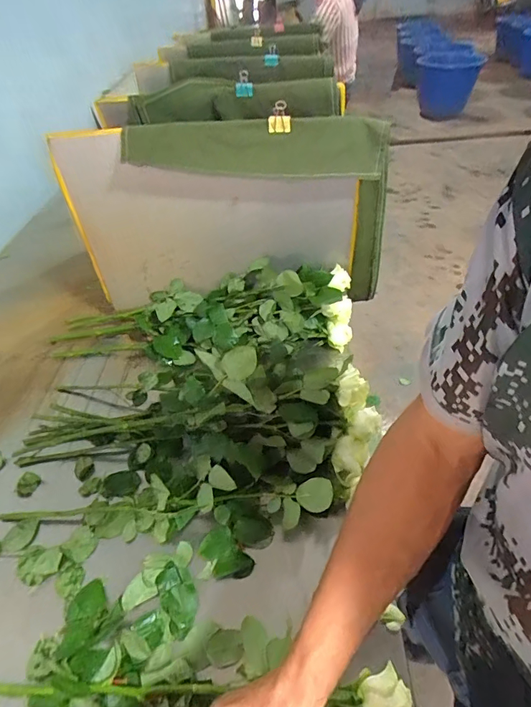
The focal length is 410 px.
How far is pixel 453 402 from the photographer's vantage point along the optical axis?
0.331m

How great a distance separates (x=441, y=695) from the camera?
97.6 centimetres

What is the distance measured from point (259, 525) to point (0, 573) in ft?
1.175

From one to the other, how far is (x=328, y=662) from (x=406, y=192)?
8.358 feet

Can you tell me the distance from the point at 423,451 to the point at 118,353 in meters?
0.670

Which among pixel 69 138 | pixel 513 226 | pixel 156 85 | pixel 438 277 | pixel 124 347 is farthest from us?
pixel 438 277

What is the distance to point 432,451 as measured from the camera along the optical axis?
0.363 meters

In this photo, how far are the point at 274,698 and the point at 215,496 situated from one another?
0.289 m

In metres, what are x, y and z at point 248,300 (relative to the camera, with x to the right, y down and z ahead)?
(-0.033, -0.104, 0.816)

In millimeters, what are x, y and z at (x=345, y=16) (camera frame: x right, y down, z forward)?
(316, -1333, 1636)

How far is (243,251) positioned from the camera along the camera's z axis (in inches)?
31.28

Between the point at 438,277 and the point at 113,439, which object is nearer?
the point at 113,439

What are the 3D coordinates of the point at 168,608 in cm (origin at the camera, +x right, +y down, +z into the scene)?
(-11.9, 31.6, 51.2)

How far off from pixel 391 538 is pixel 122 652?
0.360m

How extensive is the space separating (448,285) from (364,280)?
1.377 metres

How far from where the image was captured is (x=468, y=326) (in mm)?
307

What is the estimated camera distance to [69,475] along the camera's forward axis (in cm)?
68.1

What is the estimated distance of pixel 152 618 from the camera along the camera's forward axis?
20.01 inches

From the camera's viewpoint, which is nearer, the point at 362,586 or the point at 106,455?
the point at 362,586

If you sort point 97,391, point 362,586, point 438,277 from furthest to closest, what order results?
point 438,277
point 97,391
point 362,586

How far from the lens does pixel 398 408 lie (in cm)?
159.7

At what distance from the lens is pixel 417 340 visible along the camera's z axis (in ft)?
5.711

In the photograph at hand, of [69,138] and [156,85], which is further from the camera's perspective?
[156,85]
